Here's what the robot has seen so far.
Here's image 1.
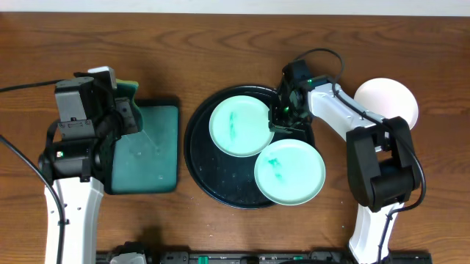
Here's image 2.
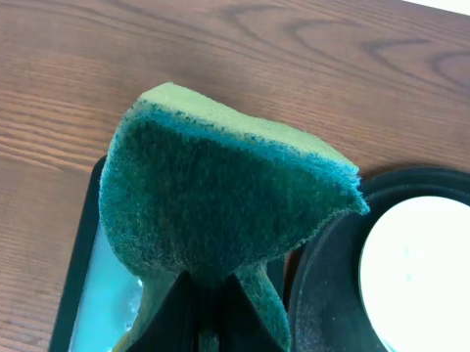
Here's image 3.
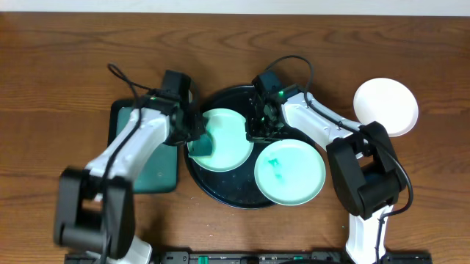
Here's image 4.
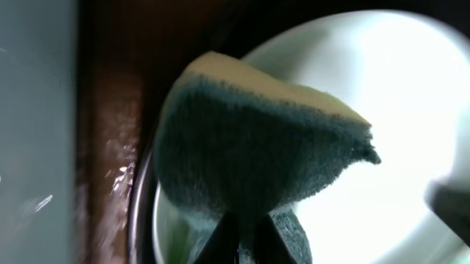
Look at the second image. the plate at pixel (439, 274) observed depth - 14.0 in
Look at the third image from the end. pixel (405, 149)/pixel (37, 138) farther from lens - pixel (405, 149)
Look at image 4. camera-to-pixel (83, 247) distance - 5.4 in
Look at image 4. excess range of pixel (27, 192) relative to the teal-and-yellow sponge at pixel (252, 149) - 1.3 in
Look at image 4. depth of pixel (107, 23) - 4.2 in
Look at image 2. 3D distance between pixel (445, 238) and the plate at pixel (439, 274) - 1.6 in
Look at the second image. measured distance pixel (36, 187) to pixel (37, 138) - 2.2 in
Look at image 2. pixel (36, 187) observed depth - 12.0 in
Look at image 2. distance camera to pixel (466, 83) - 18.0 in
